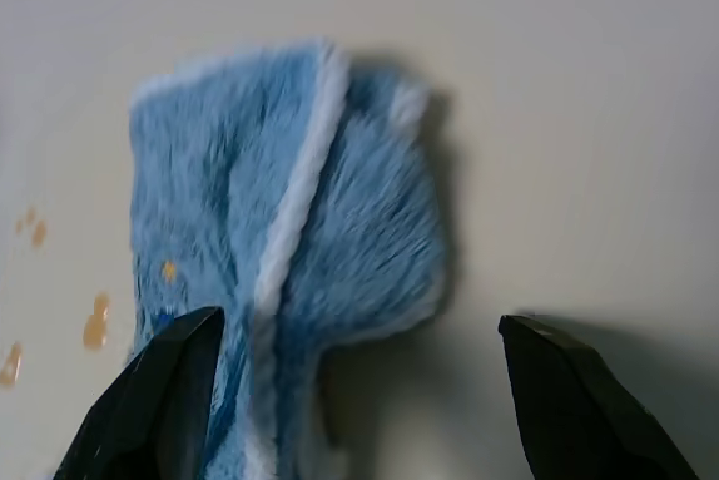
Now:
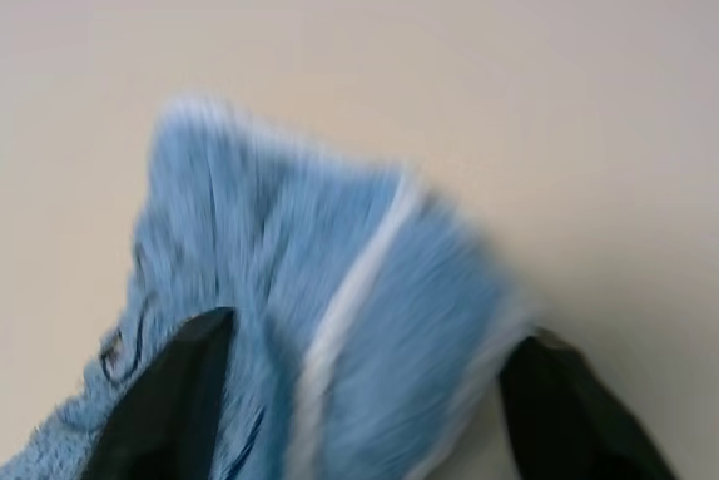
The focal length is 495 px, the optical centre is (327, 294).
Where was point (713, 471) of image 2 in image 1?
[659, 243]
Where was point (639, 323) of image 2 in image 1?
[583, 101]
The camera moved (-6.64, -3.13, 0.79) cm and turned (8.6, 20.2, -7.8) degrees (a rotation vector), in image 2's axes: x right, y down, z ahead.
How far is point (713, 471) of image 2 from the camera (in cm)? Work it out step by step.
Match in image 1: (659, 243)
Lens distortion: small
Corrected for the turn = (659, 243) rotated by (-8.6, -20.2, 7.8) degrees = (446, 348)
Shift in x = 446 - 713 = -267 px
Pixels from centre = 446 - 327 = 119 px
Depth = (focal length * move right - pixels from centre * move ahead) / shift = (495 * (-6.64) - 119 * 0.79) / (-267) = (-3286.8 - 94.01) / (-267) = -3380.81 / (-267) = 12.7 cm
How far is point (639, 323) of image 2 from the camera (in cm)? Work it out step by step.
Match in image 1: (583, 101)
Lens distortion: small
Corrected for the turn = (583, 101) rotated by (-8.6, -20.2, 7.8) degrees = (399, 219)
Shift in x = 399 - 639 = -240 px
Pixels from centre = 399 - 327 = 72 px
Depth = (focal length * move right - pixels from centre * move ahead) / shift = (495 * (-6.64) - 72 * 0.79) / (-240) = (-3286.8 - 56.88) / (-240) = -3343.68 / (-240) = 13.9 cm
